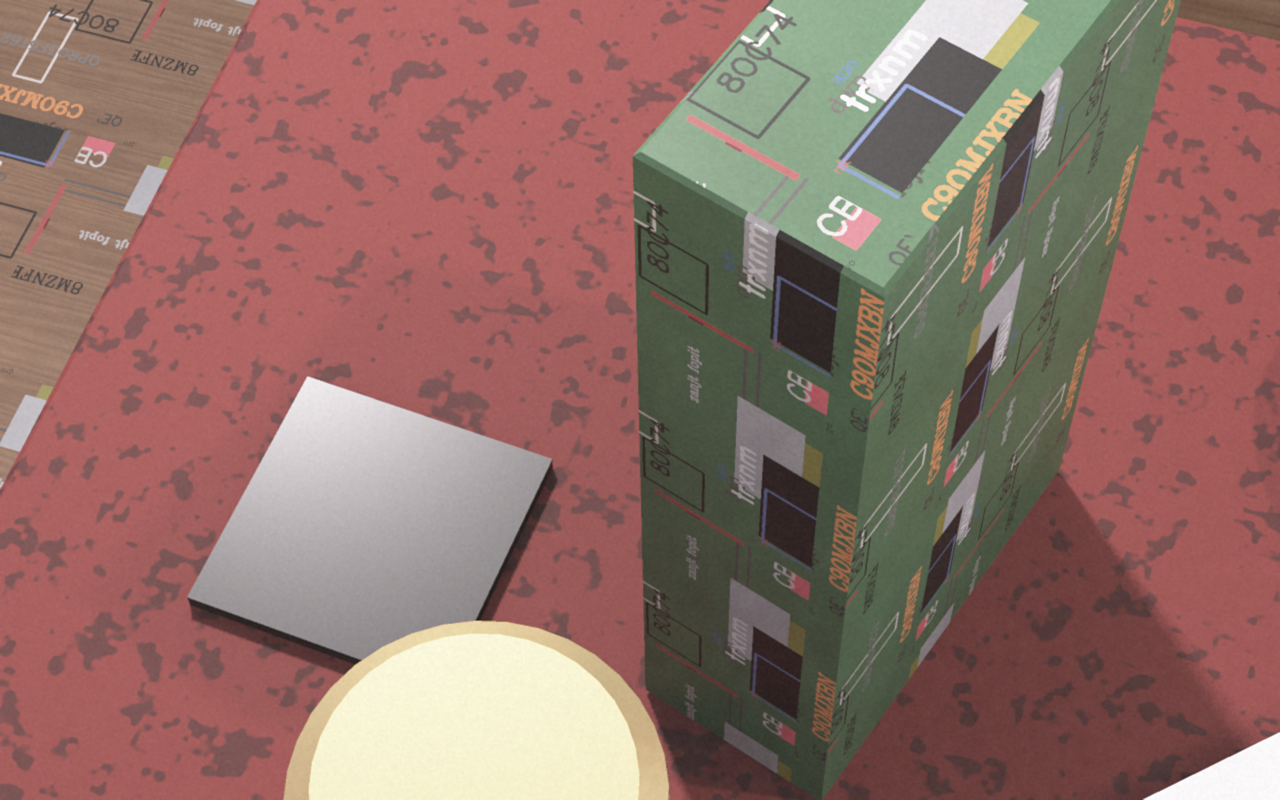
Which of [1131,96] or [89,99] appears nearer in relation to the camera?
[1131,96]

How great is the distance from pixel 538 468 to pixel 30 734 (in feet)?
0.375

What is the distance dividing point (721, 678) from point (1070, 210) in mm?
117

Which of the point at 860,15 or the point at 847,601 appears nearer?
the point at 860,15

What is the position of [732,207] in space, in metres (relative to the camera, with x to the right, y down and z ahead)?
(0.013, -0.026, 0.342)

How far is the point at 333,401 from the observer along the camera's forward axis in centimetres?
52.7

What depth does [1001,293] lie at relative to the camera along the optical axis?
0.392 m

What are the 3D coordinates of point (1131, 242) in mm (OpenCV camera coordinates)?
(108, -35, 551)

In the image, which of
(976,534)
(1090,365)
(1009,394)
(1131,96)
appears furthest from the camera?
(1090,365)

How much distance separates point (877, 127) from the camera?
1.144 ft

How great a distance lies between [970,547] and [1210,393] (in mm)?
82

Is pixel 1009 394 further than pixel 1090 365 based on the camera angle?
No

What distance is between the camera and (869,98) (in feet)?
1.153

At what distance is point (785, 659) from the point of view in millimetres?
442

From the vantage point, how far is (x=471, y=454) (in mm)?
520

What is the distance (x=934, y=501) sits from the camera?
1.409 ft

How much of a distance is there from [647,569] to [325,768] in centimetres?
11.8

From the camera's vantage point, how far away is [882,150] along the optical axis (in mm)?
347

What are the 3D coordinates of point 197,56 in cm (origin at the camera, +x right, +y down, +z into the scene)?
(-29.2, -22.7, 165.7)

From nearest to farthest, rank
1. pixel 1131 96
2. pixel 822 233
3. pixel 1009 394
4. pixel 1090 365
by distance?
pixel 822 233 < pixel 1131 96 < pixel 1009 394 < pixel 1090 365

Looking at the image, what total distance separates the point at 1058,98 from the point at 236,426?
228 millimetres

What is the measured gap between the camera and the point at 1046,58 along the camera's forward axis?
35.5 centimetres

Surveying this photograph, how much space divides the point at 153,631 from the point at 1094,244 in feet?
0.667
